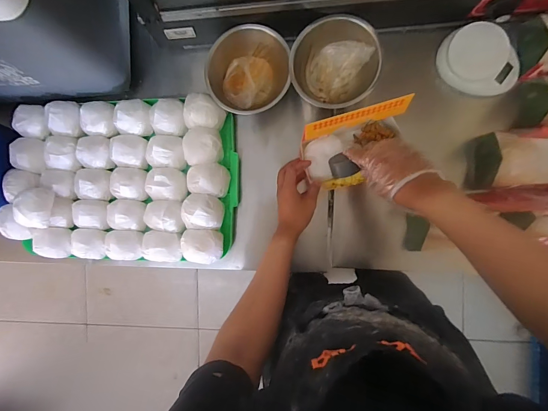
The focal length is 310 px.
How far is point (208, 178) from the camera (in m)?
0.637
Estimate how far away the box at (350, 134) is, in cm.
58.5
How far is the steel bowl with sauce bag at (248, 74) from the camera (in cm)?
64.5
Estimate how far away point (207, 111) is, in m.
0.621
